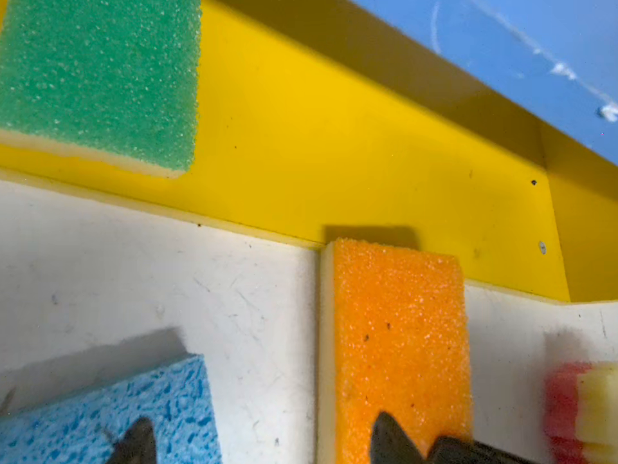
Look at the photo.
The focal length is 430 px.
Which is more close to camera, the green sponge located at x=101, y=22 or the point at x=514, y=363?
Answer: The closer one is the green sponge located at x=101, y=22.
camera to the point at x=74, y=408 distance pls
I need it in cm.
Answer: I'd estimate 13.3 centimeters.
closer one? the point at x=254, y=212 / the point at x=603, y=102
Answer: The point at x=603, y=102 is closer.
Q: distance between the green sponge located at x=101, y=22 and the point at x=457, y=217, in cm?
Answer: About 23.5 centimeters, straight-line.
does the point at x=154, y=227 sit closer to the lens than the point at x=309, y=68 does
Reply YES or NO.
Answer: YES
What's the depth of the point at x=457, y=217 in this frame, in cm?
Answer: Maybe 29.5 centimeters.
